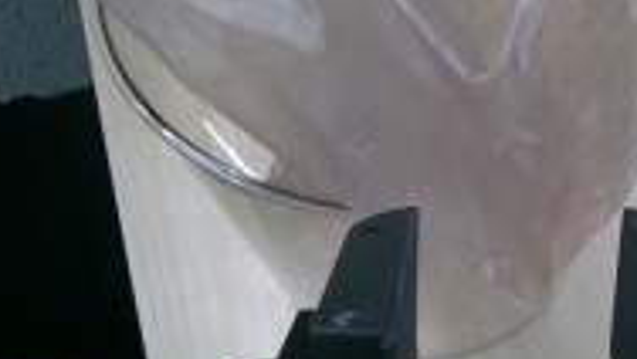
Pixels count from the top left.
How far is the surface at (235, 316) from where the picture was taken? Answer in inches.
12.5 inches.
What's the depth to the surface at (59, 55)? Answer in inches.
50.6 inches.
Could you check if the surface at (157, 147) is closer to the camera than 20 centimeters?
No.
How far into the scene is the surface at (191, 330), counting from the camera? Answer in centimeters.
31.8 centimeters.
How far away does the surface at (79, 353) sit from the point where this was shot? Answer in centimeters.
43.9 centimeters.
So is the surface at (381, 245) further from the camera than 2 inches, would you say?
Yes.
